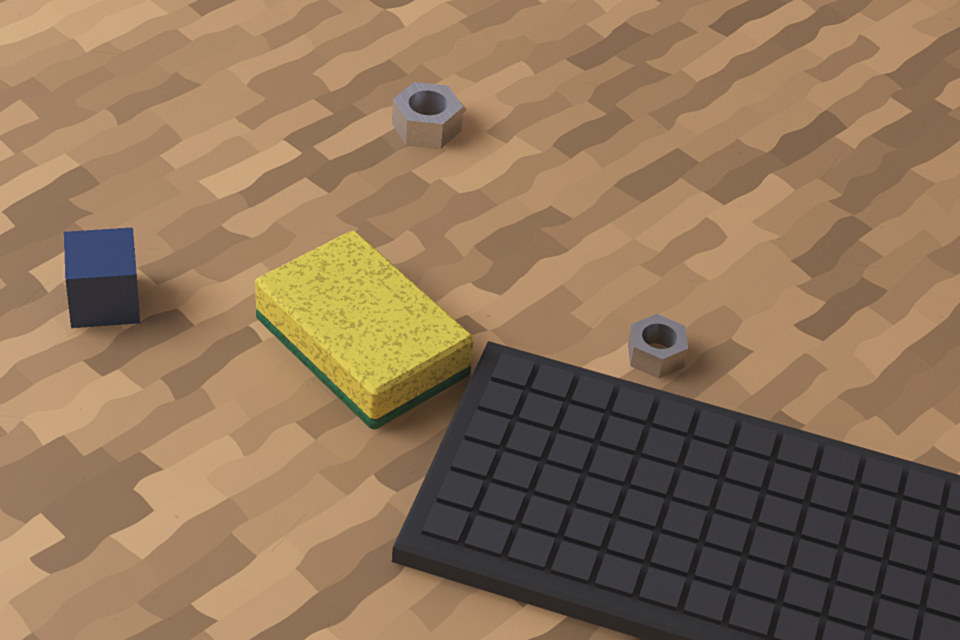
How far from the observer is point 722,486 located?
0.85 m

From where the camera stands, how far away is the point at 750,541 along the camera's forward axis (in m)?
0.83

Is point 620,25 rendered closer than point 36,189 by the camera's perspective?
No

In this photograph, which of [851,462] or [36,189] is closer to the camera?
[851,462]

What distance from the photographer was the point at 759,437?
34.16 inches

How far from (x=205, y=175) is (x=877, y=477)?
0.37m

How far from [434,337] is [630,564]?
14.5cm

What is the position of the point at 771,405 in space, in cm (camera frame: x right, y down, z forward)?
(13.6, 4.0, 90.5)

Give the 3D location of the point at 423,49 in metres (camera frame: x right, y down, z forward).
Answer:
(-0.031, -0.150, 1.076)

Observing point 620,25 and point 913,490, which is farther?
point 620,25

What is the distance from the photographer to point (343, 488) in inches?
33.56

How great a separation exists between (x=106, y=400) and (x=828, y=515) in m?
0.33

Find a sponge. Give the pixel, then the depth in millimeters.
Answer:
(364,328), 885 millimeters

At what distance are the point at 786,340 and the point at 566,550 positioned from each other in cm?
18.6

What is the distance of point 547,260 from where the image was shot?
96.4 cm

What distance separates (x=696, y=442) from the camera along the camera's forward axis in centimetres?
86.3

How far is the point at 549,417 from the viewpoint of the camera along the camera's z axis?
86.7 cm

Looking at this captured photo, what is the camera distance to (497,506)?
82.9 cm
